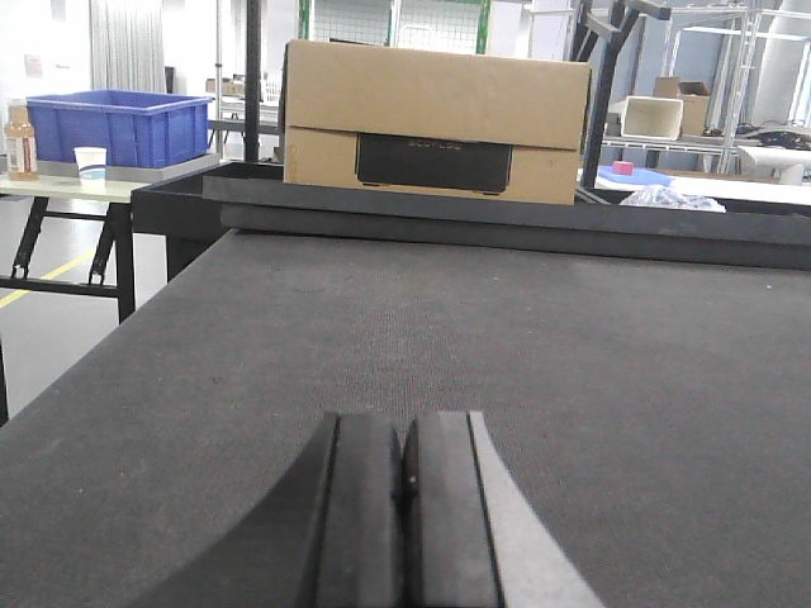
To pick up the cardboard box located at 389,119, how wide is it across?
20.5 centimeters or so.
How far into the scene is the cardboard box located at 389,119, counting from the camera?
The depth is 93.9 centimeters.
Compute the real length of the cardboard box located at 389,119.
Around 45.5 centimeters long.
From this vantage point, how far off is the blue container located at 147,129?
Approximately 148.0 centimeters.
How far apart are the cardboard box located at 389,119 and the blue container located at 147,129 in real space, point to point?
roughly 79.3 centimeters
